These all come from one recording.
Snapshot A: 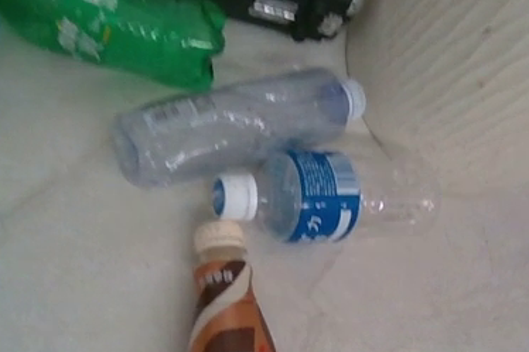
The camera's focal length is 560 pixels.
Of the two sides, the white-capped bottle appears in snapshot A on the right.
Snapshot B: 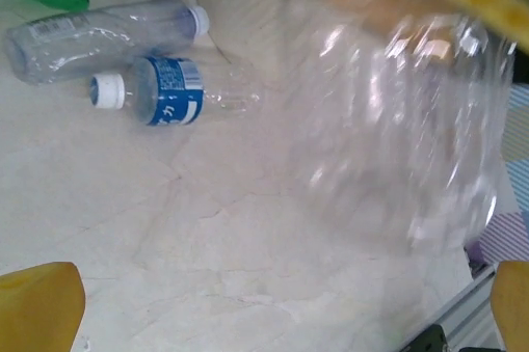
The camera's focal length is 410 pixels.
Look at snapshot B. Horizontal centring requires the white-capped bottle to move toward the right.
